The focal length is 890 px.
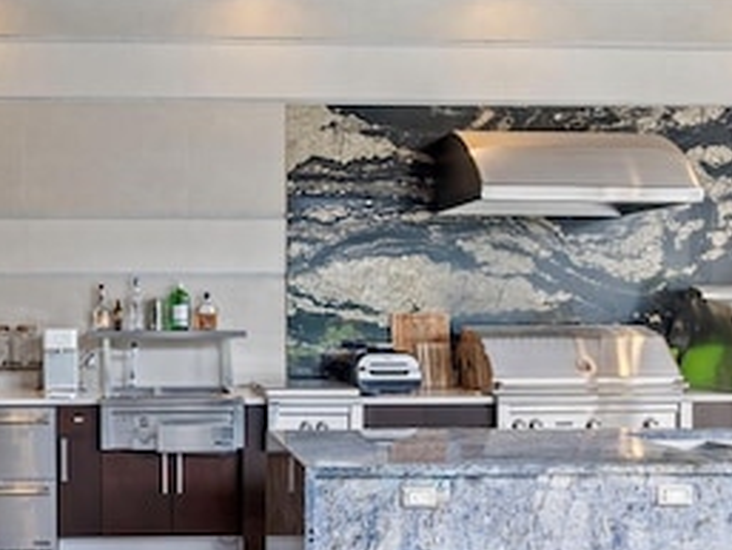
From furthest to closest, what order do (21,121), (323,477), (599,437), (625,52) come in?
(625,52)
(21,121)
(599,437)
(323,477)

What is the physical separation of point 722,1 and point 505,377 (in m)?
2.67

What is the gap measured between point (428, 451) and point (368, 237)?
260 cm

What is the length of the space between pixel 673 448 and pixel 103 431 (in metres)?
2.67

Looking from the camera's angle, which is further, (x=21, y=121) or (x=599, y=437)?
(x=21, y=121)

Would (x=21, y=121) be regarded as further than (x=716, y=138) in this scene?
No

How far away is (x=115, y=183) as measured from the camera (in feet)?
16.6

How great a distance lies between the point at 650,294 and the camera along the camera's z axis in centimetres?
589

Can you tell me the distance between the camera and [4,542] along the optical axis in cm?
434

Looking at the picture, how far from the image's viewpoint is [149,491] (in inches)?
180

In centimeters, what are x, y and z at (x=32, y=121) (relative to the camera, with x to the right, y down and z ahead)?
(-193, -90, 494)

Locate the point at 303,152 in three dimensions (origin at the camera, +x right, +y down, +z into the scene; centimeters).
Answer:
(-40, -72, 537)

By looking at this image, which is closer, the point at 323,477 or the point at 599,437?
the point at 323,477

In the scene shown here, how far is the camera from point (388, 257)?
5.51 meters

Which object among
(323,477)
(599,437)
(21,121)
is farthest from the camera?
(21,121)

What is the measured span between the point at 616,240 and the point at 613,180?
731mm

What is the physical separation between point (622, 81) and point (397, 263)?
5.61 feet

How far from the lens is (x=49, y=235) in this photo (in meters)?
4.96

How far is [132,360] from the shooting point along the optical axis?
16.7 ft

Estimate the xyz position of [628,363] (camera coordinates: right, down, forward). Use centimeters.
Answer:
(142, 51, 548)

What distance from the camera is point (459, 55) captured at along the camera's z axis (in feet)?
18.4

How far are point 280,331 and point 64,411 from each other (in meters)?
1.41

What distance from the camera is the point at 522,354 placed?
17.4 ft
